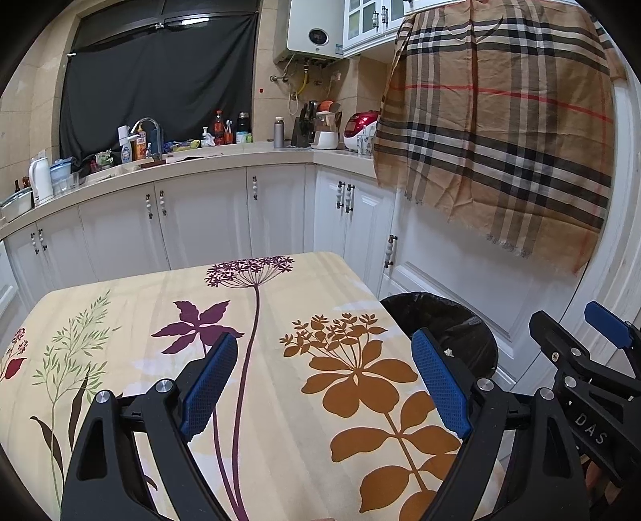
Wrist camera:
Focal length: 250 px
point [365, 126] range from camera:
1.033 m
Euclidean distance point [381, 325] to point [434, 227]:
0.414 m
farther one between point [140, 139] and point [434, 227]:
point [140, 139]
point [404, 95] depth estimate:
0.528 m
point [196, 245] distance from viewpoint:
1.075 m
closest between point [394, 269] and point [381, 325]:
point [381, 325]
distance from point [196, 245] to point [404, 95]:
1.066 m
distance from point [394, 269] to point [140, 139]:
1.655 m
